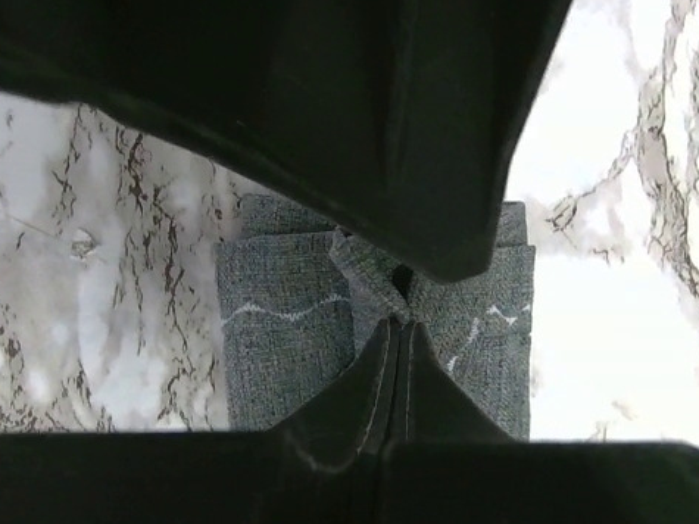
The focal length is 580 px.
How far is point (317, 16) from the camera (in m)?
0.071
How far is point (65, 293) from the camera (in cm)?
16.2
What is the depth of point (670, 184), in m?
0.214
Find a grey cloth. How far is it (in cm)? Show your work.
Position in the image: (305, 289)
Endpoints: (222, 312), (530, 321)
Span in pixels = √((530 - 222)² + (321 - 312)²) = 308 px
Real span ≈ 8.9 cm
Depth = focal length × real span / span in pixels = 580 × 8.9 / 308 = 16.8 cm
